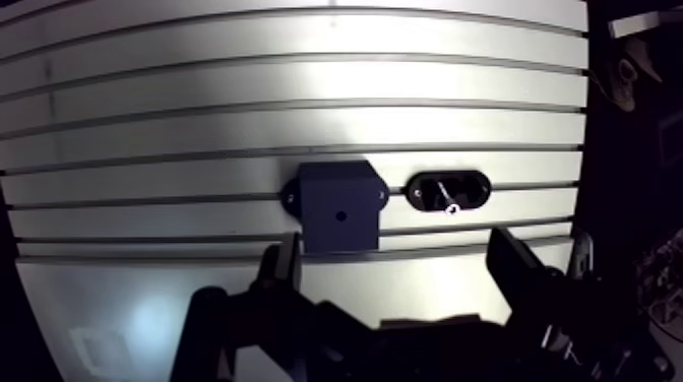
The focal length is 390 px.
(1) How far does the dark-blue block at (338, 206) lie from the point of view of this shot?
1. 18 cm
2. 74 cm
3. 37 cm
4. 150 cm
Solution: 3. 37 cm
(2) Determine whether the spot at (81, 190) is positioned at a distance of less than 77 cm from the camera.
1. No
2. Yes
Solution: 2. Yes
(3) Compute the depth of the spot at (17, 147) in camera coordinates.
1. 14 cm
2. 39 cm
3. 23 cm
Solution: 2. 39 cm
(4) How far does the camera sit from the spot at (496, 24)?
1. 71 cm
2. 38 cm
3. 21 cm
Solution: 2. 38 cm
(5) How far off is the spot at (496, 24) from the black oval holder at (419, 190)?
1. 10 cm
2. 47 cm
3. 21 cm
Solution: 3. 21 cm
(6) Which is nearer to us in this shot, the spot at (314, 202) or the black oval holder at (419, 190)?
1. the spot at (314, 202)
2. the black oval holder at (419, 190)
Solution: 1. the spot at (314, 202)
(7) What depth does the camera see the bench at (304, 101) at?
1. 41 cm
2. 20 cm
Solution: 1. 41 cm
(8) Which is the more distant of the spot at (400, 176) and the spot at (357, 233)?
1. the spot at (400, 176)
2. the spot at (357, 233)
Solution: 1. the spot at (400, 176)
